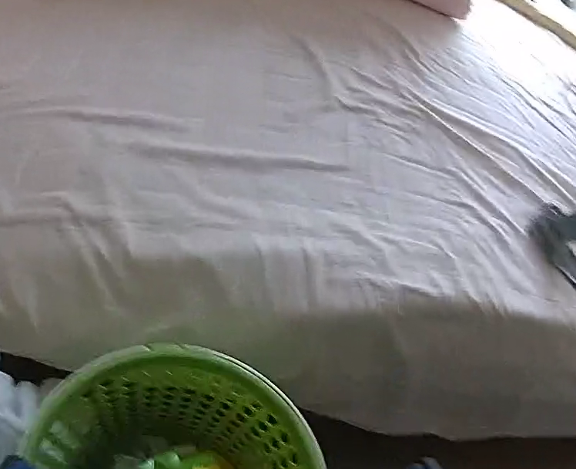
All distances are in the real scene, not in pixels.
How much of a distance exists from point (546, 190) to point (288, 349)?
0.598 metres

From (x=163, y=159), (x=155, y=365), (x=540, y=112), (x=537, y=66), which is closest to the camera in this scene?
(x=155, y=365)

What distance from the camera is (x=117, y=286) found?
0.452 meters

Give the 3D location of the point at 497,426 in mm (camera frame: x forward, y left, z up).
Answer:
(697, -363, -298)

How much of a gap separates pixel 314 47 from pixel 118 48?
1.073 ft

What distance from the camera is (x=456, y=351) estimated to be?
0.551 meters

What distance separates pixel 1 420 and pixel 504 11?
1.670m

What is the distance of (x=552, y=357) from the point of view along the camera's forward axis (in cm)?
59.9

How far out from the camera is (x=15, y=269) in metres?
0.429

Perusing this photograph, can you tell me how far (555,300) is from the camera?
0.617m

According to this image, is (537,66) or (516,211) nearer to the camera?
(516,211)

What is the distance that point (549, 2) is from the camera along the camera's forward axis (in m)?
1.609

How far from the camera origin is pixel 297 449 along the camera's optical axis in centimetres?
39.2

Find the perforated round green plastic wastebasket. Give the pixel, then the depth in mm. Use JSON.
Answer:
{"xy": [105, 394], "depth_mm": 403}

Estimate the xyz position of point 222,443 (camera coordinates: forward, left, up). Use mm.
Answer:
(519, 75, -245)

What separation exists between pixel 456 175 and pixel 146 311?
500mm

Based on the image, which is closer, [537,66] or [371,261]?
[371,261]

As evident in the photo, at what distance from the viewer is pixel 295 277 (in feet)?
1.629
